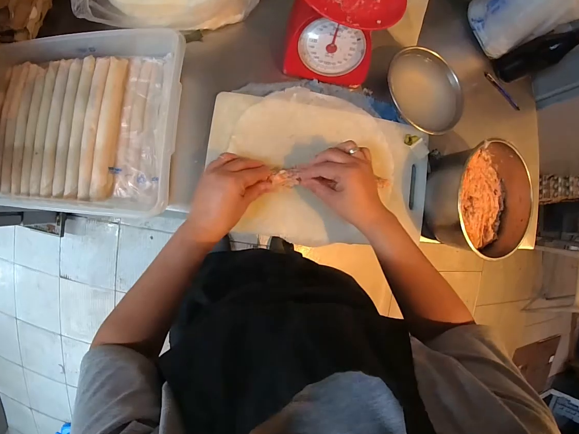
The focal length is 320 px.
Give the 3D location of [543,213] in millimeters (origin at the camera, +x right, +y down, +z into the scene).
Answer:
(1963, 32, 1860)

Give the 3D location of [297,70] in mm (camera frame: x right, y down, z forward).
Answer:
(14, -237, 474)

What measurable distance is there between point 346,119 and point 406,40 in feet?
0.745

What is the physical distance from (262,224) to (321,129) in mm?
176

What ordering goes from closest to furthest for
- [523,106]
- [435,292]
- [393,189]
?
[435,292]
[393,189]
[523,106]

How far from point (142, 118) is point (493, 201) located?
0.630m

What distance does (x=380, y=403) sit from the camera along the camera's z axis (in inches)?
8.38

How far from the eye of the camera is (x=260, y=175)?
437 mm

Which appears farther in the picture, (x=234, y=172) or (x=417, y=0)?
(x=417, y=0)

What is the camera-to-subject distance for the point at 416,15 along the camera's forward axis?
525 mm

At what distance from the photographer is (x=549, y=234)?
1.717 meters

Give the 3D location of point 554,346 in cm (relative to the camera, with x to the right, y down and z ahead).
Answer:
(204.6, 106.2, 162.8)

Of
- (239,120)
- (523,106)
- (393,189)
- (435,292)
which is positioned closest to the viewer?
(435,292)

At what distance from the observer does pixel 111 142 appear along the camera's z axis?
0.407 m

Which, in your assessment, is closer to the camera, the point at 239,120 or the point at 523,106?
the point at 239,120

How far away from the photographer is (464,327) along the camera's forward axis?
0.348 metres

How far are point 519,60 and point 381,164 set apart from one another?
1.529ft

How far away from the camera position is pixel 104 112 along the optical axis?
1.281 feet

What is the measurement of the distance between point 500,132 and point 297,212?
502mm

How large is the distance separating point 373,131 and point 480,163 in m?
0.229

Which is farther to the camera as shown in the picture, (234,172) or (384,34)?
(384,34)

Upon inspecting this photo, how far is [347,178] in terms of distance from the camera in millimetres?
394

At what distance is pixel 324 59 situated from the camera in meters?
0.463
